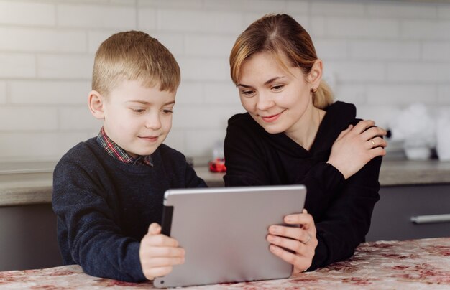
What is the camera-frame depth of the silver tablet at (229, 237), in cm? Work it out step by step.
Edge pixels: (162, 215), (303, 210)
True span across the view ≈ 23.2 cm
Span in the image = √((303 - 162)² + (215 - 210)²) = 141 px
Focal length ≈ 590 px
Distance from the camera = focal length · true span / span in the image = 590 · 23.2 / 141 = 97.1 cm
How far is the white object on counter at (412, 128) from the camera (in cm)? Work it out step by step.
Edge pixels: (413, 104), (413, 160)
True span across the view ≈ 25.1 cm
Span in the image = 160 - 104 = 56 px
Distance from the camera = focal length · true span / span in the image = 590 · 25.1 / 56 = 264.4 cm
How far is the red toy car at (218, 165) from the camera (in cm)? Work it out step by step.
Edge pixels: (208, 167), (225, 167)
True span across the view ≈ 6.5 cm
Span in the image = 225 - 208 = 17 px
Distance from the camera = focal length · true span / span in the image = 590 · 6.5 / 17 = 225.6 cm
